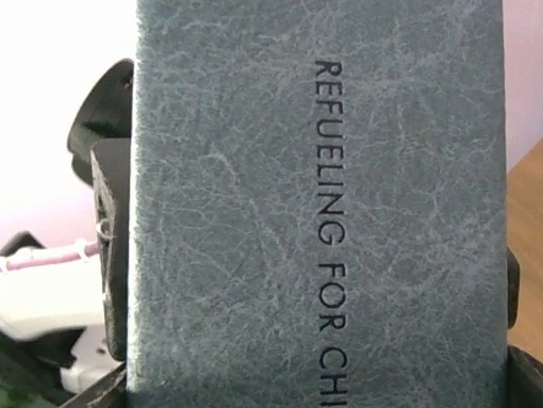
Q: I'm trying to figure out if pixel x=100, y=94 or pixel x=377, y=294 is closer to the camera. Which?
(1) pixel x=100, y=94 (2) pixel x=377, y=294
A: (2)
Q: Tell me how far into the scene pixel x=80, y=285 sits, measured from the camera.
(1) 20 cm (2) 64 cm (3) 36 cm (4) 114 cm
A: (3)
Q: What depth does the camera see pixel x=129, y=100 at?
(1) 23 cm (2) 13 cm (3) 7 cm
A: (1)
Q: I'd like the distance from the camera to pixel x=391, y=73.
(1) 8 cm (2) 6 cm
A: (1)
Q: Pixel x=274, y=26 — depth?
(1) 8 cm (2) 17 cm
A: (1)
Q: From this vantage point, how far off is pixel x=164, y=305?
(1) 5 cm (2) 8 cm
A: (2)
